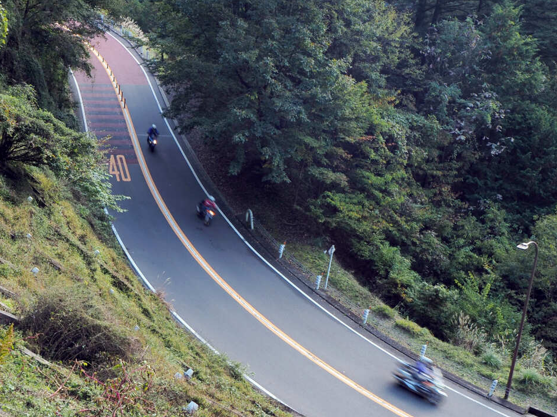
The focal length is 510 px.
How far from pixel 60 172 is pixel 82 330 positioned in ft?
25.0

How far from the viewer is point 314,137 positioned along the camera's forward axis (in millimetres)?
25330

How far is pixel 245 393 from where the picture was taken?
13.0 metres

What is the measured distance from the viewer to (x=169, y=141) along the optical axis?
103 ft

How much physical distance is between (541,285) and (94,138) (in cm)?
2044

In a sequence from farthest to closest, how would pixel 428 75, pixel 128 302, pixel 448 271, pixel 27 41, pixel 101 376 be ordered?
1. pixel 428 75
2. pixel 448 271
3. pixel 27 41
4. pixel 128 302
5. pixel 101 376

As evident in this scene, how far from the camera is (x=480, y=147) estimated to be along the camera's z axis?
1287 inches

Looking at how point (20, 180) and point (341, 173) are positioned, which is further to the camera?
point (341, 173)

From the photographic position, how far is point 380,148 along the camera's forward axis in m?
27.1

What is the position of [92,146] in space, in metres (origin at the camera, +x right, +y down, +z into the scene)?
(-6.07, -2.01, 16.88)

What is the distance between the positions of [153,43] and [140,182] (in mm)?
7136

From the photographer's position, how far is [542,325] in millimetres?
22590

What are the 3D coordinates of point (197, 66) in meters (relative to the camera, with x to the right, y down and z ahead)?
(-3.82, -6.67, 24.47)

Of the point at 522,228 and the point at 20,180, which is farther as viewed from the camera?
the point at 522,228

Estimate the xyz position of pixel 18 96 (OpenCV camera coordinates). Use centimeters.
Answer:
(-857, -368, 1723)

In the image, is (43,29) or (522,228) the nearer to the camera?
(43,29)

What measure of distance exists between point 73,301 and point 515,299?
2145 centimetres

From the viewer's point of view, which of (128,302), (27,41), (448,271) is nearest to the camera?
(128,302)

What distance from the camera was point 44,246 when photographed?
13149 mm

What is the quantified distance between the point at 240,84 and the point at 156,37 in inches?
273

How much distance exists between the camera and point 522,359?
1942cm

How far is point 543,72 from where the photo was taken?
34132 mm

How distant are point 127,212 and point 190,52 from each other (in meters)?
8.89
